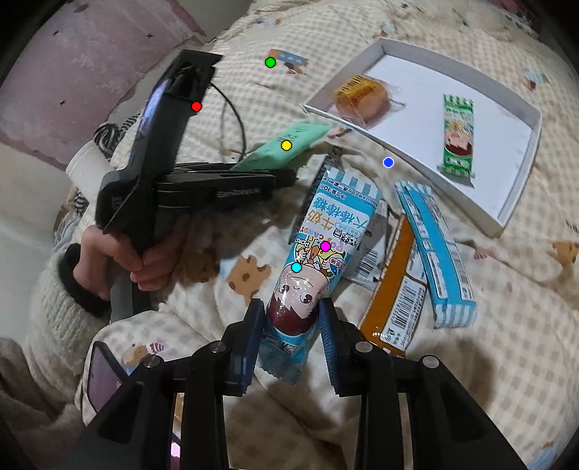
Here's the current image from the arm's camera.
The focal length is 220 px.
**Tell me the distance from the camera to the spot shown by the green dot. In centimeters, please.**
26.0

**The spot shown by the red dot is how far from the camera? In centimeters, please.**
10.3

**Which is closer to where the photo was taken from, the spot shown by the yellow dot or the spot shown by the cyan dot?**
spot shown by the cyan dot

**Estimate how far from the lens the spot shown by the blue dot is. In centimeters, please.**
18.8

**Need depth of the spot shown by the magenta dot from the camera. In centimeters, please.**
11.9

